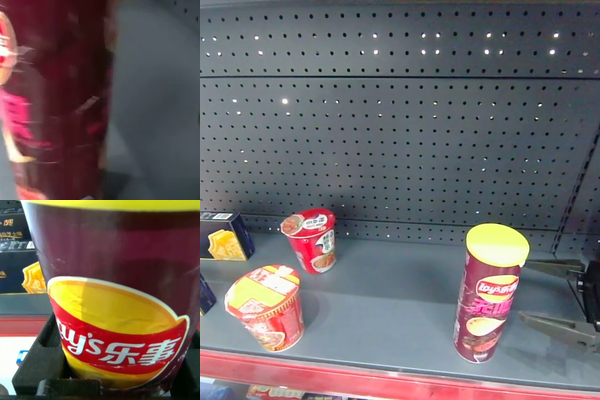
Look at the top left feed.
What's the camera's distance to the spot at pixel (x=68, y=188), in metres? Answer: Maybe 0.18 m.
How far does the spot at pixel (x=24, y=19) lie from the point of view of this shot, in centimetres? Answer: About 11 cm from the camera.
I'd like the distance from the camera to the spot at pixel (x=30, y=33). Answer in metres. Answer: 0.11 m from the camera.
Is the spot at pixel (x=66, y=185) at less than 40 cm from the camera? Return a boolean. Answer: True
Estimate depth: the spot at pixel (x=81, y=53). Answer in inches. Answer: 5 in from the camera.
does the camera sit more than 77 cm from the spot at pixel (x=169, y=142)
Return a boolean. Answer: False
